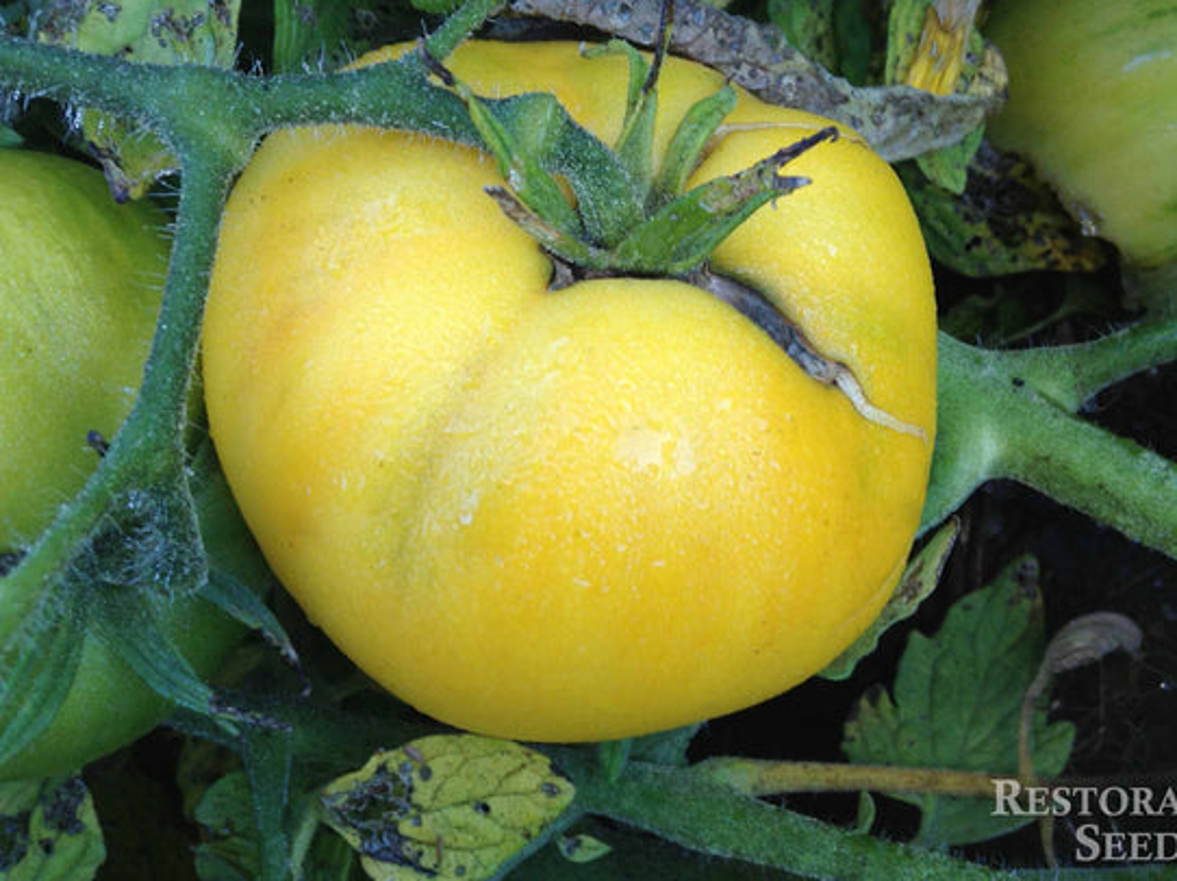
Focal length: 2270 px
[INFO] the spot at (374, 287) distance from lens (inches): 10
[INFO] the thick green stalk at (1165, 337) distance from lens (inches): 13
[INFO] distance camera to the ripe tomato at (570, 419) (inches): 10
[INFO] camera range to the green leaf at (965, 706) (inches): 14
